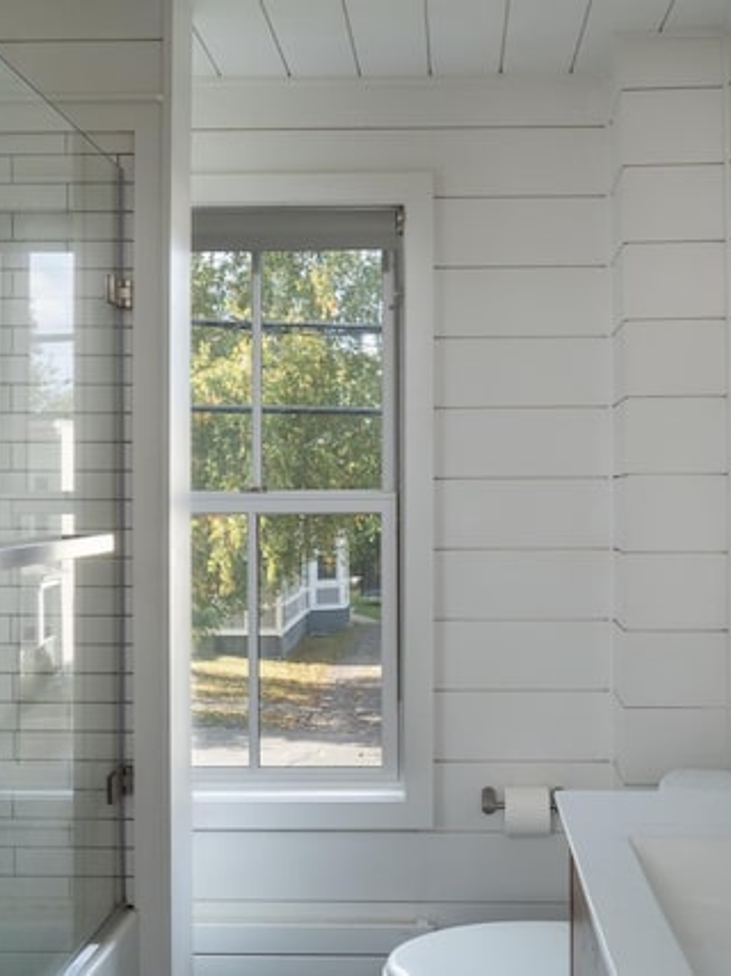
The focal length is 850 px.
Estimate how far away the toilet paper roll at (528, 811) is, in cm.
203.9
